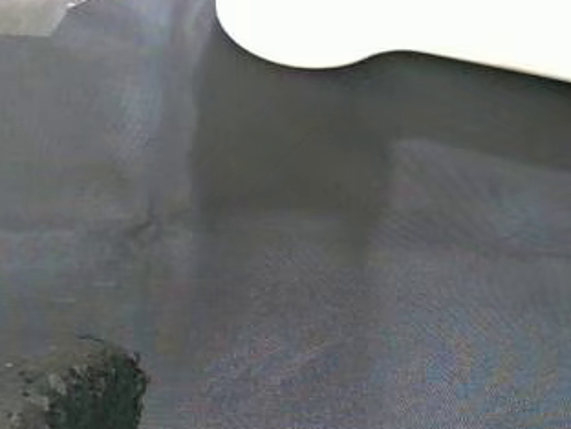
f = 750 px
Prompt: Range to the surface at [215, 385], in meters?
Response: 0.153m

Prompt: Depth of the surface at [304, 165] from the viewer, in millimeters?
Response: 194mm

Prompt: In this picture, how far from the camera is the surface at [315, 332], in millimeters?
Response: 162mm

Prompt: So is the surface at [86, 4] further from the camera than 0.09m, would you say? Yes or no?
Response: yes

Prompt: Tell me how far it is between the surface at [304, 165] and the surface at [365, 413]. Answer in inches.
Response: 2.7in

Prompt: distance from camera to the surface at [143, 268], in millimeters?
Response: 171mm

